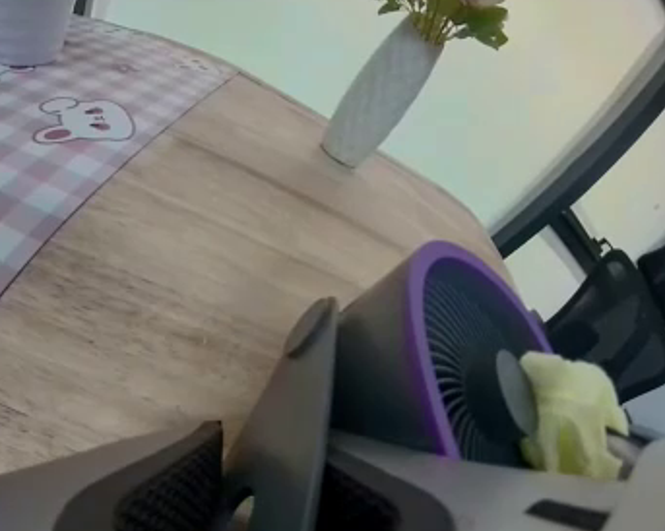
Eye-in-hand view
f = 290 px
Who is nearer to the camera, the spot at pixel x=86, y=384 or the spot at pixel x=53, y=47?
The spot at pixel x=86, y=384
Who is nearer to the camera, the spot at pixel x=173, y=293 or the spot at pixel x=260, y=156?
The spot at pixel x=173, y=293
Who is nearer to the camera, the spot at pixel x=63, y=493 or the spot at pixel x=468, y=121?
The spot at pixel x=63, y=493
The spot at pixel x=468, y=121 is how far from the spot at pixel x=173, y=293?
40 in
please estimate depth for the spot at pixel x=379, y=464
3 in
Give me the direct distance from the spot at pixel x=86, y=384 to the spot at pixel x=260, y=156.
10 in
